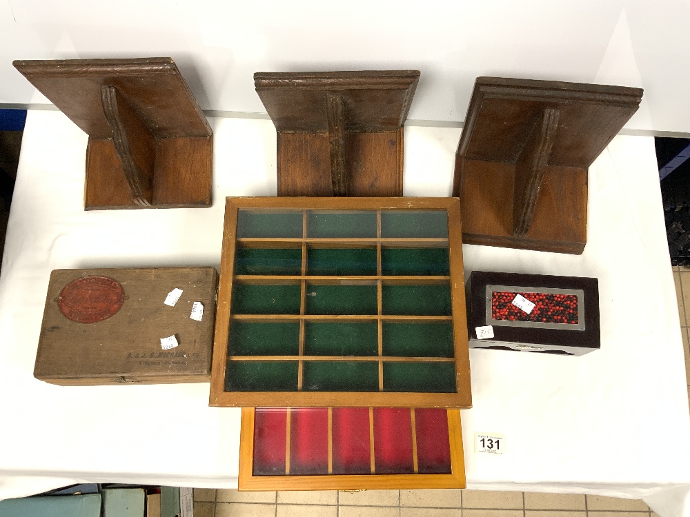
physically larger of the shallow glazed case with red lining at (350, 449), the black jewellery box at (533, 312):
shallow glazed case with red lining
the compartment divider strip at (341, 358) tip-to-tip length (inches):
12
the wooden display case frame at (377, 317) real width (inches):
14
